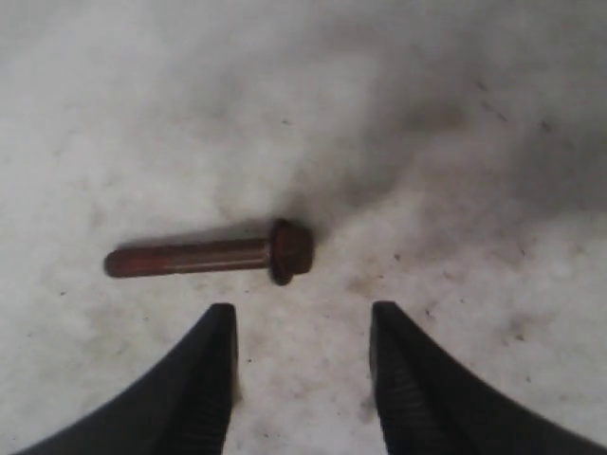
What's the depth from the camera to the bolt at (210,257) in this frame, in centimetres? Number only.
14.4
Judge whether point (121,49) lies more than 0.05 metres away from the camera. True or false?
true
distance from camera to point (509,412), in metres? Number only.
0.071
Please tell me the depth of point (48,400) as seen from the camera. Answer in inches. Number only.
8.3
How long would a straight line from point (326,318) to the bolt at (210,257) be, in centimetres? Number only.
4.6
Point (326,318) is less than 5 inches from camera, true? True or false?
false
